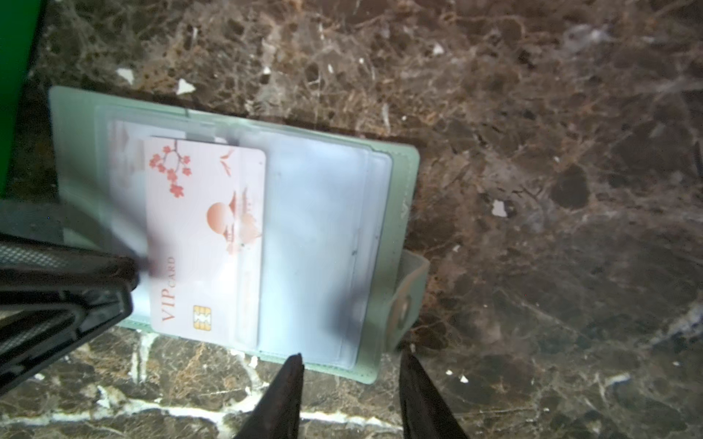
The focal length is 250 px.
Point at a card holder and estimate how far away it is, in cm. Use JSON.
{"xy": [395, 190], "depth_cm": 10.4}
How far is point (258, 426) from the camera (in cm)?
6.2
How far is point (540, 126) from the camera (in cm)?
10.3
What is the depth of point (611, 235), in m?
0.107
